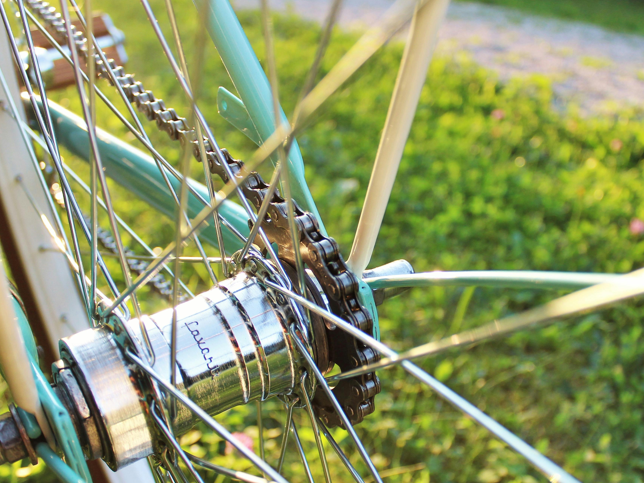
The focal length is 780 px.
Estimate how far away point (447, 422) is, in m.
0.884
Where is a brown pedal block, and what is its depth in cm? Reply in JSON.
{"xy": [63, 67], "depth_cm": 73.8}
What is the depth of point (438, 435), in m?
0.870
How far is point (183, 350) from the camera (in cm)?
39.9
